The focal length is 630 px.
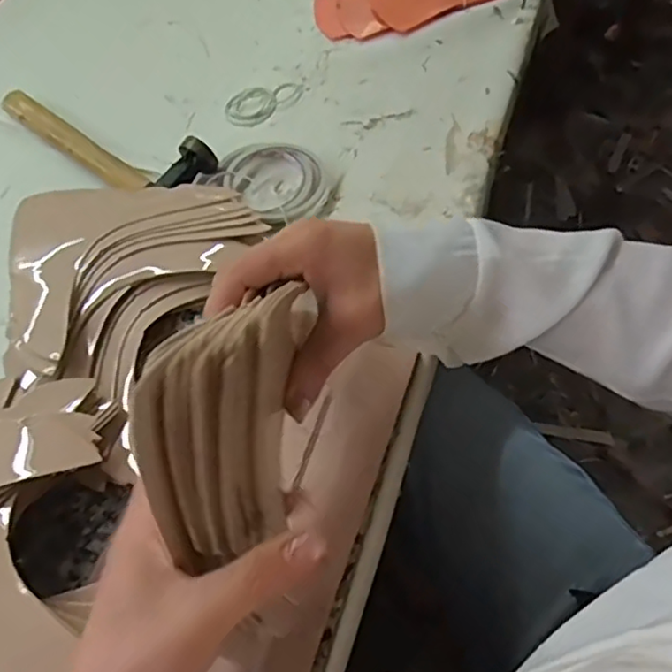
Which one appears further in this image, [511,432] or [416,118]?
[416,118]

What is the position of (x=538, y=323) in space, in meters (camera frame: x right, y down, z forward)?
(0.114, -0.007, 0.353)

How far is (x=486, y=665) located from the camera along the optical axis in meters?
0.524

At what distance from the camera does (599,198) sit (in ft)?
4.745

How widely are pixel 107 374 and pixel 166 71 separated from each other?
383mm

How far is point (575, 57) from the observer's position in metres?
1.724

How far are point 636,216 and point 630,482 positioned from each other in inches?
24.83

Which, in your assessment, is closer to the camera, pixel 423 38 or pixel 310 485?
pixel 310 485

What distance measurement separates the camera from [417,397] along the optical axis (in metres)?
0.456

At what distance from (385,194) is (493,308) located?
0.236m

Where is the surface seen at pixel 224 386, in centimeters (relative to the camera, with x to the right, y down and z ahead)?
(-4.5, 2.1, 25.4)

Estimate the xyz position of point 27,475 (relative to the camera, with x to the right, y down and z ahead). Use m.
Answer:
(-0.176, 0.080, 0.359)

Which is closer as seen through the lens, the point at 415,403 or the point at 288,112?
the point at 415,403

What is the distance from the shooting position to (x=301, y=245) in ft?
1.045

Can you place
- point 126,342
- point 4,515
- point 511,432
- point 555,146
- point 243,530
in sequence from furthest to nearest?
1. point 555,146
2. point 511,432
3. point 126,342
4. point 4,515
5. point 243,530

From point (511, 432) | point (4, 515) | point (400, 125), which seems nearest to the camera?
point (4, 515)

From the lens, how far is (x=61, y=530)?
1.325ft

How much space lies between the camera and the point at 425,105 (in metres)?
0.608

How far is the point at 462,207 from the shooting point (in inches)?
21.40

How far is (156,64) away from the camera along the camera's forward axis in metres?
0.672

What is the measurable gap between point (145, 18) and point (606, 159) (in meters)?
1.151

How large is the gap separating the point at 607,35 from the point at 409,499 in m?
1.647

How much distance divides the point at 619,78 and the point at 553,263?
1.683 m
